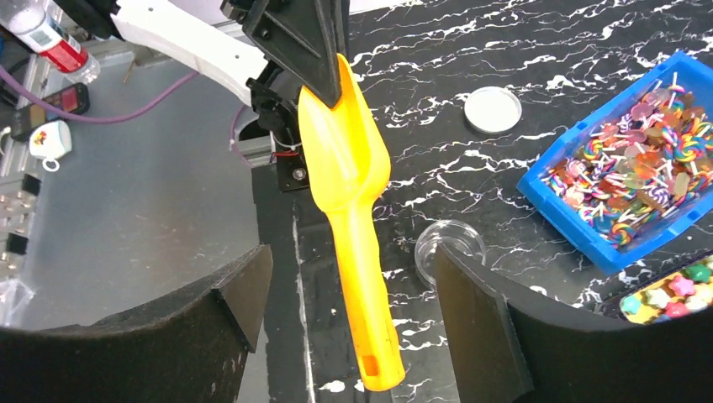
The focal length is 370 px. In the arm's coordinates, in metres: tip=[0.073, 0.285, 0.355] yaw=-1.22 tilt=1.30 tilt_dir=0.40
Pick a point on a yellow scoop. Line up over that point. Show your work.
Yellow scoop: at (342, 142)
Where the gripper would land: (373, 289)
Offset right in the picture: about -0.021 m
Offset up in the picture: about 0.110 m
Picture right, in the arm's axes = (cos(yaw), sin(yaw)) = (cos(-1.22), sin(-1.22)) = (0.344, -0.939)
Picture up, in the arm's axes = (-sin(yaw), cos(yaw)) = (0.939, 0.344)
Move = offset right * picture right + offset up * picture up = -0.021 * (0.344, -0.939) + 0.110 * (0.939, 0.344) = (0.096, 0.058) m
Goal = tip + move = (0.073, 0.285) + (0.096, 0.058) = (0.169, 0.343) m
Distance to move = sqrt(0.096^2 + 0.058^2) = 0.112 m
Already lined up (within 0.02 m)? 0.112 >= 0.02, so no
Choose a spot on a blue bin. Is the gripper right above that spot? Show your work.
Blue bin: at (612, 259)
Where the gripper would land: (373, 289)
Offset right in the picture: about 0.251 m
Offset up in the picture: about 0.064 m
Picture right, in the arm's axes = (cos(yaw), sin(yaw)) = (cos(-1.22), sin(-1.22)) = (0.344, -0.939)
Picture up, in the arm's axes = (-sin(yaw), cos(yaw)) = (0.939, 0.344)
Move = offset right * picture right + offset up * picture up = 0.251 * (0.344, -0.939) + 0.064 * (0.939, 0.344) = (0.146, -0.214) m
Goal = tip + move = (0.073, 0.285) + (0.146, -0.214) = (0.219, 0.071) m
Distance to move = sqrt(0.146^2 + (-0.214)^2) = 0.259 m
Lined up (within 0.02 m)? 0.259 >= 0.02, so no
